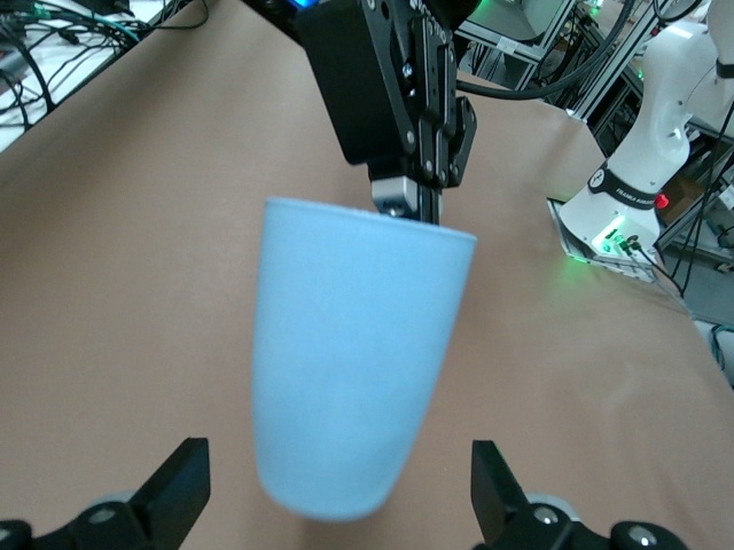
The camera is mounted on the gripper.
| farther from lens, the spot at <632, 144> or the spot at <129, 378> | The spot at <632, 144>. |
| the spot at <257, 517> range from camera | 40.5 cm. |
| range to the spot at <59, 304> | 48.1 cm. |
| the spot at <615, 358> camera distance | 71.2 cm. |
